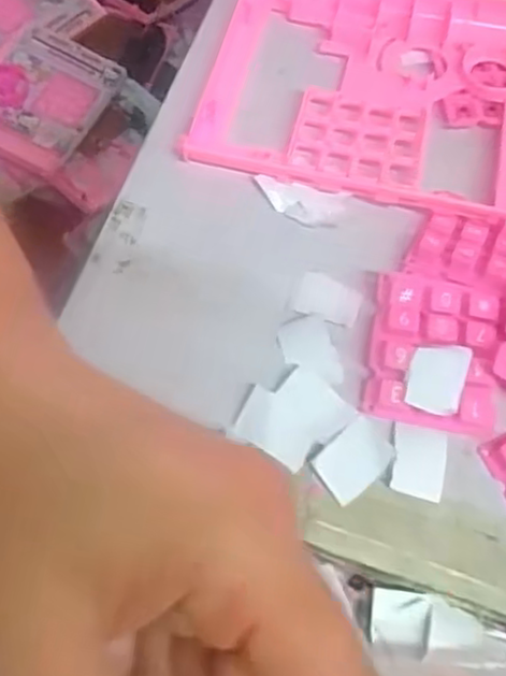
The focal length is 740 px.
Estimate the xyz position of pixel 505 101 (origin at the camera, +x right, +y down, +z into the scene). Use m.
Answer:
(0.123, -0.115, 0.353)

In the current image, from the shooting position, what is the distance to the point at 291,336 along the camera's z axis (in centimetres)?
30.8

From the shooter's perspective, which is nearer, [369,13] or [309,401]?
[309,401]

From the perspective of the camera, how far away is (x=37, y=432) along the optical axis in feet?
0.564

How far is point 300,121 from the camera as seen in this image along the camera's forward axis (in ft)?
1.150

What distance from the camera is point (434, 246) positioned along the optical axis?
0.317 metres

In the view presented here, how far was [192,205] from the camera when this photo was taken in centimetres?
33.3

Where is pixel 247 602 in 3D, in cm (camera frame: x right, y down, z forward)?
(-0.1, 5.1, 15.5)

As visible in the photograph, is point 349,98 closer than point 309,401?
No

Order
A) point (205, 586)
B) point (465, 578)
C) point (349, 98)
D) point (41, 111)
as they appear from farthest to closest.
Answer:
point (41, 111), point (349, 98), point (465, 578), point (205, 586)

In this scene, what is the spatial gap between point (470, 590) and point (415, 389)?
70 millimetres

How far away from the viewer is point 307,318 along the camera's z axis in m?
0.312

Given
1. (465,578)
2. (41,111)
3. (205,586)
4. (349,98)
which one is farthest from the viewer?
(41,111)

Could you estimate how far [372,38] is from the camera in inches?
14.48

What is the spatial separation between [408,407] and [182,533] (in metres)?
0.154

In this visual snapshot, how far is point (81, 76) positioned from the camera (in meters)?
0.767

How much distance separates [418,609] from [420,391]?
0.245ft

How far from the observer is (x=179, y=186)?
1.103 ft

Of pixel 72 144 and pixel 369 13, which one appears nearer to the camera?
pixel 369 13

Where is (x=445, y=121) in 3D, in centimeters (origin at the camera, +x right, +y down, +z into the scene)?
(9.5, -10.7, 36.1)

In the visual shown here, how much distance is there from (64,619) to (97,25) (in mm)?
834

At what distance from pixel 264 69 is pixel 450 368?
0.180 meters

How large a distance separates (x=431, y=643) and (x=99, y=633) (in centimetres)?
15.2
